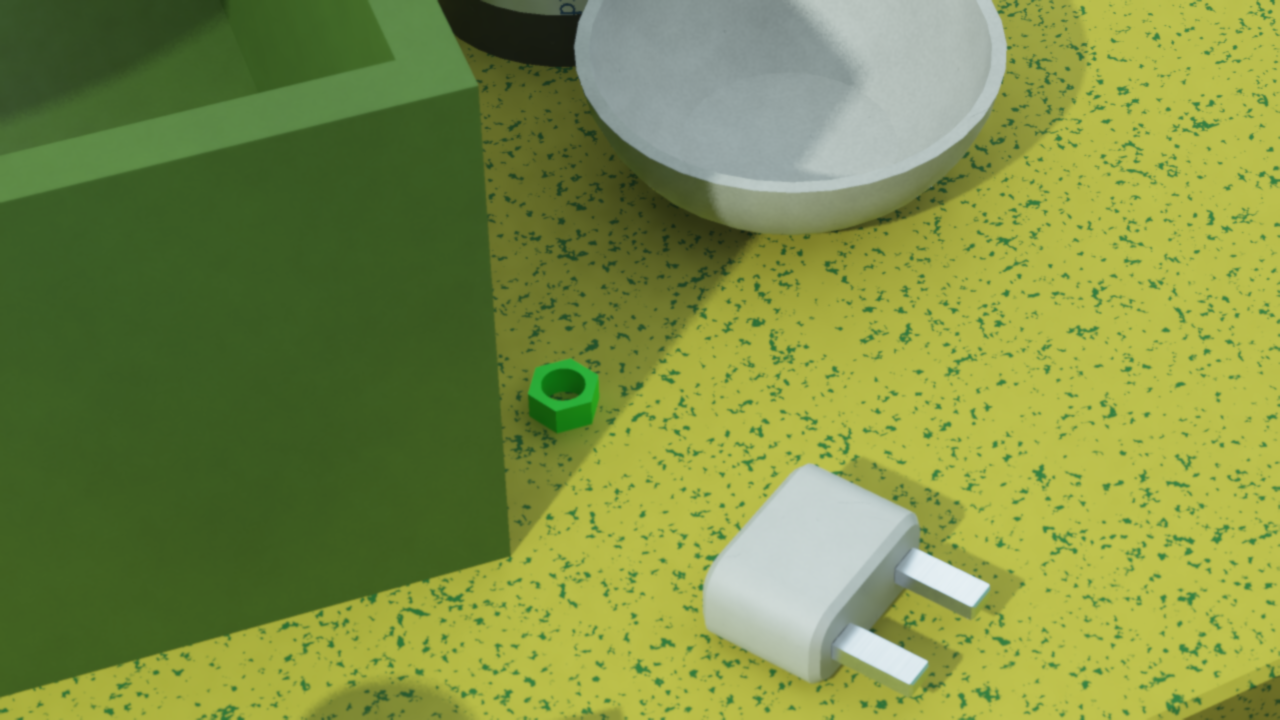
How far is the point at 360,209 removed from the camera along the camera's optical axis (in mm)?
593

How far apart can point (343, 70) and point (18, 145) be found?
13.3 centimetres

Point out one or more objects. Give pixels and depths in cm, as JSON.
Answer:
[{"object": "nut", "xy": [563, 381], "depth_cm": 69.6}, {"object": "bowl", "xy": [790, 101], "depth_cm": 75.3}]

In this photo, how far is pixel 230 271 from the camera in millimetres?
592

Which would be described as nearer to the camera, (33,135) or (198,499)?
(198,499)

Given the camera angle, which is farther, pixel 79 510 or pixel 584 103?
pixel 584 103

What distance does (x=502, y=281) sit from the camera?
0.721m

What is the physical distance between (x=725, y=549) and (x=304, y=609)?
82 millimetres

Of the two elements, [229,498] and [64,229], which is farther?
[229,498]

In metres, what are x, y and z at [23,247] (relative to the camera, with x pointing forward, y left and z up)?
(0.573, 0.102, 0.019)

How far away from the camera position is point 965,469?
68.2 cm

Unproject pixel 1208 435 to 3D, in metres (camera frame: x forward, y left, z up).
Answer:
(0.687, -0.112, -0.015)

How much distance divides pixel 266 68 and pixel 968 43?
0.149 m

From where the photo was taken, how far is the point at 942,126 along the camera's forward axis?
0.735m

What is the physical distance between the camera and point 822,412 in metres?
0.693

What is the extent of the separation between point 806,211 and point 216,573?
14.2 cm

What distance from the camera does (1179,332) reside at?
0.707 m

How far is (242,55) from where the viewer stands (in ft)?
2.520
